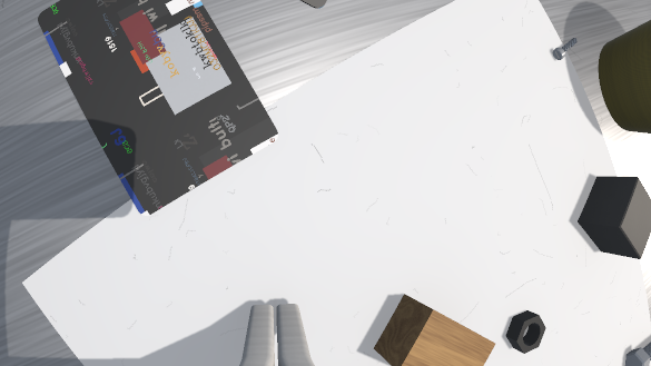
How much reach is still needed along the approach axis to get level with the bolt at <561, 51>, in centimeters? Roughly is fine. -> 5
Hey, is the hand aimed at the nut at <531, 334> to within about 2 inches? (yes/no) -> No
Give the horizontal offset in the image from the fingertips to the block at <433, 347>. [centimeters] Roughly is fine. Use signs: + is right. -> 5
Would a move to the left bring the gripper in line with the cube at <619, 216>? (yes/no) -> No
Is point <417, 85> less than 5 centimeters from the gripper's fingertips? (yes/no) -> No
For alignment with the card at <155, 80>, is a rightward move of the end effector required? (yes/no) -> No
